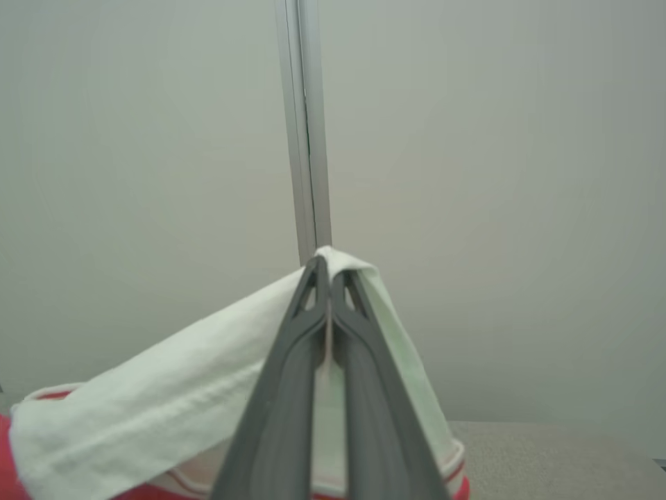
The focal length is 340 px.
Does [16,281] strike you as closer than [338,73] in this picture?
No

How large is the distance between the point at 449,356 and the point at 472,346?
0.05 meters

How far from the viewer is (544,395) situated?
26.81 inches

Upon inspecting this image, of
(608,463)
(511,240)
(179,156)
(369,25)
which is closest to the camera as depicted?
(608,463)

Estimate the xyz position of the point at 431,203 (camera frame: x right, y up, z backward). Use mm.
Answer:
(175, 85, -604)

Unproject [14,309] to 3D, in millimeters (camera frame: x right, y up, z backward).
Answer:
(-829, -154, -860)

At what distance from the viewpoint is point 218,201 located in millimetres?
670

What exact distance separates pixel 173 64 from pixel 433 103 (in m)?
0.47

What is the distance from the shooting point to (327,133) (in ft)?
1.96

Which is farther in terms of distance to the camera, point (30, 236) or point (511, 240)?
point (30, 236)

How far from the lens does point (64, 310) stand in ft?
2.72

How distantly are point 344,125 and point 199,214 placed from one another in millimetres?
338

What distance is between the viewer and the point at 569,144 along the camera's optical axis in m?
0.54

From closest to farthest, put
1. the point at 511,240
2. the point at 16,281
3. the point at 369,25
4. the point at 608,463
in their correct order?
the point at 608,463 → the point at 369,25 → the point at 511,240 → the point at 16,281

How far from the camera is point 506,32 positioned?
50.4 centimetres

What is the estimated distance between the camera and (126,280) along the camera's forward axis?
30.16 inches

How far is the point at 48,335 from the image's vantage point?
0.86 metres

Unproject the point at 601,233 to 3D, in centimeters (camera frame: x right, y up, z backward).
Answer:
(46.0, 2.8, -57.2)

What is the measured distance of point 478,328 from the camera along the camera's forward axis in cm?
66.2

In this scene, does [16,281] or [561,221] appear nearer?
[561,221]

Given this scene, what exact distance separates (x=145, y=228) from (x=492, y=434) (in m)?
0.72

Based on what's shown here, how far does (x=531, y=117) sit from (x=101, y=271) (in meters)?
0.92

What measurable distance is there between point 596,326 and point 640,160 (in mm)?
300
